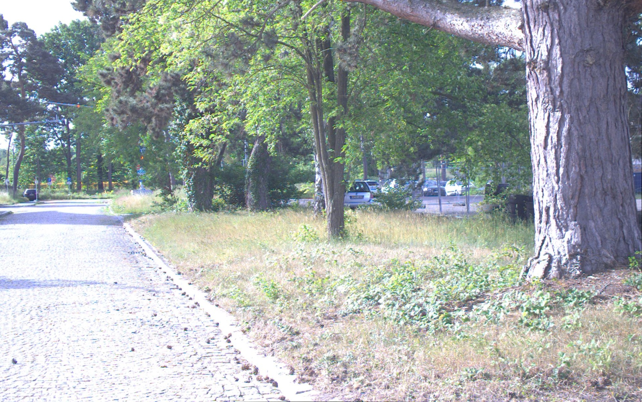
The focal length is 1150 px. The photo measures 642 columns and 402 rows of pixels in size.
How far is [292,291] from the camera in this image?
13.3m

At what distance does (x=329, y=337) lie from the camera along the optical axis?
9.64 meters

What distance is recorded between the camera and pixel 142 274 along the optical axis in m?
19.9

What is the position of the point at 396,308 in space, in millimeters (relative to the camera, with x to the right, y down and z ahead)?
(730, 1036, 10752)

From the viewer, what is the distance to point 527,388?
7083 millimetres

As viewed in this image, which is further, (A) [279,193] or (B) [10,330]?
(A) [279,193]

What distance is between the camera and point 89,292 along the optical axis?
16.4 metres

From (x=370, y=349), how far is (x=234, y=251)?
10.5 meters

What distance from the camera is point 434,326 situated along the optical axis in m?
8.96

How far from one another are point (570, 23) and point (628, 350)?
3.62m

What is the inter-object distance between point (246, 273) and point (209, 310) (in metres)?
1.79

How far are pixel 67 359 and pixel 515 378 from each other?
14.6ft

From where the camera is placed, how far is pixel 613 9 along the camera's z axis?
33.8 feet

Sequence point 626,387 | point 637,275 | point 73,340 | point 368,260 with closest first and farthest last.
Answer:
point 626,387 < point 637,275 < point 73,340 < point 368,260

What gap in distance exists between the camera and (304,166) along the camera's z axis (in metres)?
48.8

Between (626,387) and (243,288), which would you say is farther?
(243,288)

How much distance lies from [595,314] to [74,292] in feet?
30.7

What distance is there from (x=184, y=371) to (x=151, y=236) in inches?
907

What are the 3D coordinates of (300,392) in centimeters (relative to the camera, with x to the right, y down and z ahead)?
(-13, 135, 799)

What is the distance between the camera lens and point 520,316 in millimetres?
9281

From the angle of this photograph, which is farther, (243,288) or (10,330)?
(243,288)

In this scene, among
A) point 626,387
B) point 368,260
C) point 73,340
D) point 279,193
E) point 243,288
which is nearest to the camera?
point 626,387

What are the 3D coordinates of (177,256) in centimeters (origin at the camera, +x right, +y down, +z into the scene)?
(-280, 117, 2267)
